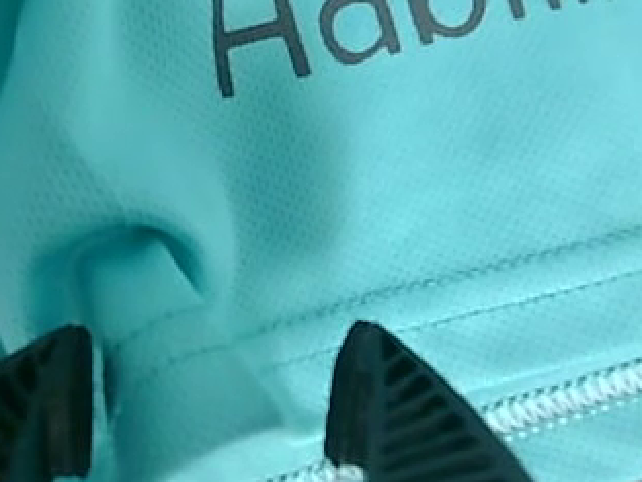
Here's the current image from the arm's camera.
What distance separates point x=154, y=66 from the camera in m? 0.139m
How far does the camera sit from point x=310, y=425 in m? 0.144m
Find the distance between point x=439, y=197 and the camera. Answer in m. 0.151m
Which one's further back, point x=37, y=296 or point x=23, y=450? point x=37, y=296
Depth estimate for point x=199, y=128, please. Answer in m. 0.141m
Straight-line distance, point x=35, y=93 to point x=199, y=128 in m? 0.026m
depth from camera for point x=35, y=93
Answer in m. 0.132m
